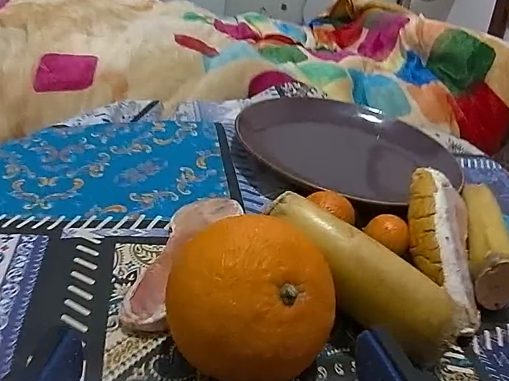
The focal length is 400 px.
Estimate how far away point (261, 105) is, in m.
0.36
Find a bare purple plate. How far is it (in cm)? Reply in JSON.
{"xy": [350, 156], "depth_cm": 32.9}
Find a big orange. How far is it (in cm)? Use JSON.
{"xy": [250, 301], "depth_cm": 12.9}
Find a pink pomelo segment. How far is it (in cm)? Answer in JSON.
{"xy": [154, 286], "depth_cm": 18.2}
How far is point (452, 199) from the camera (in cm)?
21.9
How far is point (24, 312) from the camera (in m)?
0.17
